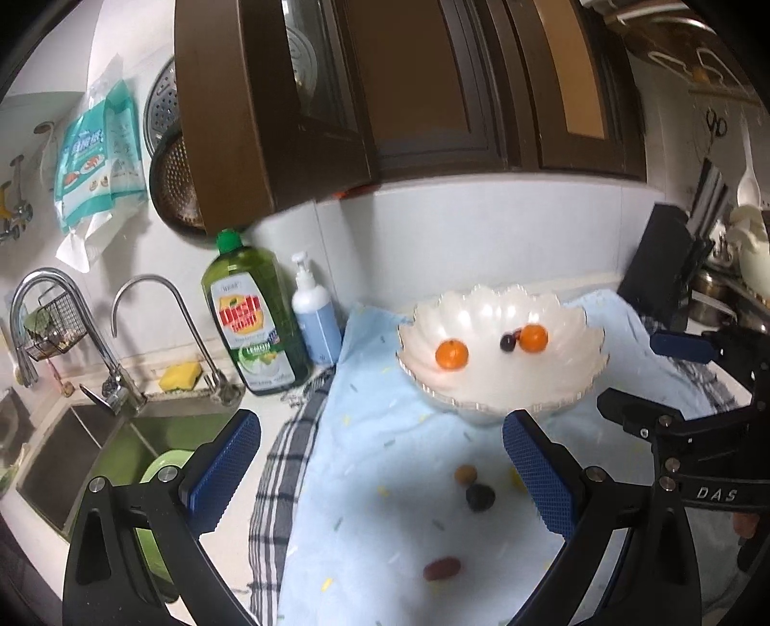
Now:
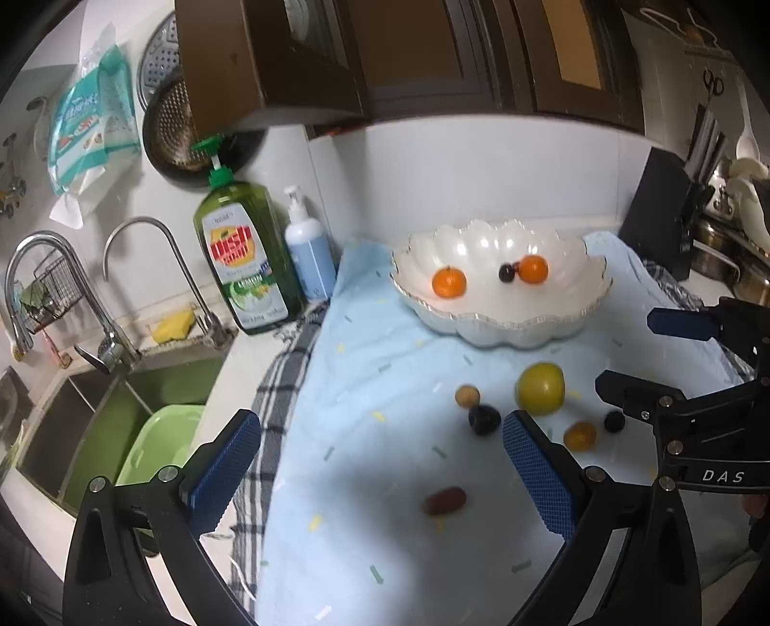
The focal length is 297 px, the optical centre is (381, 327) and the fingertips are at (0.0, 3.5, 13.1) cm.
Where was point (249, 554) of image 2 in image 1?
[265, 607]
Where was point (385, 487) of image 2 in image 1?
[389, 555]
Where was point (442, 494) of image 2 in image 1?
[439, 563]
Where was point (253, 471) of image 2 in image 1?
[266, 535]
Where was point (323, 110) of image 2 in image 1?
[333, 192]
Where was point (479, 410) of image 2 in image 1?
[475, 488]
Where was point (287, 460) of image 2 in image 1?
[298, 527]
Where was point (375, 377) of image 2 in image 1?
[380, 452]
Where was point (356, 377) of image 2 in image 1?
[363, 451]
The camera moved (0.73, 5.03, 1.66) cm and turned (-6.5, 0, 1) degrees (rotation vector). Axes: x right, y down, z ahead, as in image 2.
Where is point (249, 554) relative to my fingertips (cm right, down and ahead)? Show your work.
Match in image 1: (265, 607)
Lens distortion: too large to triangulate
Estimated depth ≈ 16.7 cm
Right of the camera ≈ -10.5 cm
Down from the camera ≈ 18.2 cm
Offset = (right, down, depth) - fingertips = (-10.5, 18.2, 16.7) - (0.0, 3.5, 13.1) = (-10.5, 14.7, 3.6) cm
If I closed now, would that point be between the fingertips? no
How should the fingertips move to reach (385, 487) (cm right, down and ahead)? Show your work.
Match in image 1: (389, 555)
Lens distortion: too large to triangulate
Estimated depth ≈ 20.9 cm
Right of the camera ≈ 0.3 cm
Down from the camera ≈ 12.6 cm
Offset = (right, down, depth) - fingertips = (0.3, 12.6, 20.9) - (0.0, 3.5, 13.1) = (0.3, 9.1, 7.8) cm
If I closed now, would that point be between the fingertips? no
